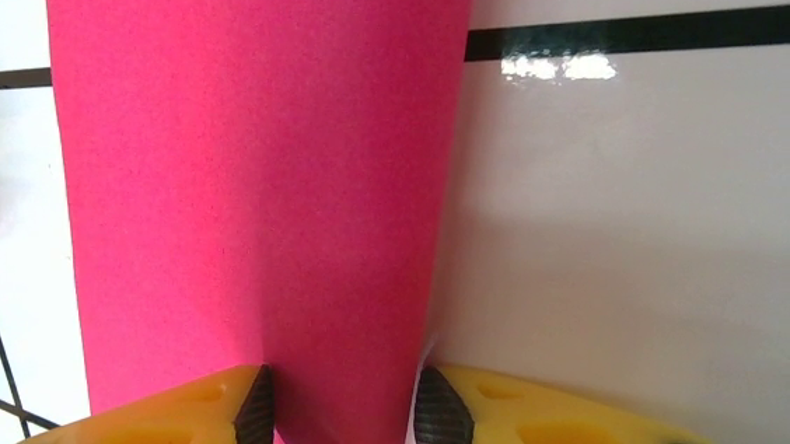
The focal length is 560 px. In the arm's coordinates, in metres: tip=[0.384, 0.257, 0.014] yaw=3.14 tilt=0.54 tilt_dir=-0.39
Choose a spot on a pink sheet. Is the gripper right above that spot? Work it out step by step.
Pink sheet: pixel (259, 4)
Spot straight below the gripper: (353, 390)
Gap right in the image: about -0.010 m
Gap up in the image: about 0.062 m
Image right, in the arm's axes = (cos(yaw), sin(yaw)) = (cos(3.14), sin(3.14)) = (-1.000, 0.002)
Image up, in the arm's axes = (-sin(yaw), cos(yaw)) = (-0.002, -1.000)
Move = gap right * image right + gap up * image up = -0.010 * (-1.000, 0.002) + 0.062 * (-0.002, -1.000) = (0.010, -0.062) m
Goal = tip + move = (0.384, 0.257) + (0.010, -0.062) = (0.394, 0.195) m
Distance to move = sqrt(0.010^2 + (-0.062)^2) = 0.063 m
Lined up (within 0.02 m)? 0.063 >= 0.02, so no
